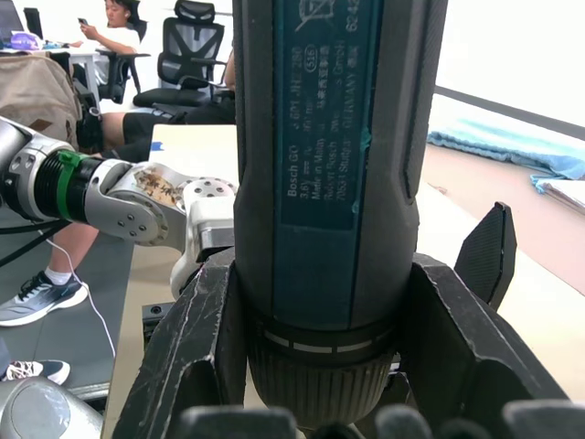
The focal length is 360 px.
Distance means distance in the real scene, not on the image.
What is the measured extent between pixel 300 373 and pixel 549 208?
0.528 meters

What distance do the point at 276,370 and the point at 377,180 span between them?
0.048 m

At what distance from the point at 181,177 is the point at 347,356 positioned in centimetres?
23.5

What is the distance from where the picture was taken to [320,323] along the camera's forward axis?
70 millimetres

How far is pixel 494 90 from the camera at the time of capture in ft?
3.289

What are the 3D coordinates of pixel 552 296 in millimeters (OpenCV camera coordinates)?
(226, 71, 310)

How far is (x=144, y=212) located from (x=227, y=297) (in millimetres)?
203

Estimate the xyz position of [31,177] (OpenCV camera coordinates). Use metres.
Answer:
(-0.191, -0.027, 0.260)

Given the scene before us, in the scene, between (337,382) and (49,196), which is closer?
(337,382)

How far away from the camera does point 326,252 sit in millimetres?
64

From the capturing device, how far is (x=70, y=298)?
1.196m

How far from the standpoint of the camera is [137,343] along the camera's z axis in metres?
0.249

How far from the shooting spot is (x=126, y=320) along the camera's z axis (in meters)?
0.265

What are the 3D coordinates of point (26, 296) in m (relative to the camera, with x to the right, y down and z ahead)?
(-0.843, 0.258, 1.129)

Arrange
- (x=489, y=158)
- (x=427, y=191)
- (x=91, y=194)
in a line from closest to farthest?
(x=91, y=194) → (x=427, y=191) → (x=489, y=158)

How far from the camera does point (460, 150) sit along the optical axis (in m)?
0.677

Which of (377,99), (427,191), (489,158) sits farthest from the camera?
(489,158)

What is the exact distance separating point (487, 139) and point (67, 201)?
71.8cm

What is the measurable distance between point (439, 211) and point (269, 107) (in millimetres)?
424

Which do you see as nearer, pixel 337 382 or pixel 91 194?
pixel 337 382

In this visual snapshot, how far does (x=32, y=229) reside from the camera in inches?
11.32

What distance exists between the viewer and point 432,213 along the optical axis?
435mm

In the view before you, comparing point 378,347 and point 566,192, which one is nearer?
point 378,347
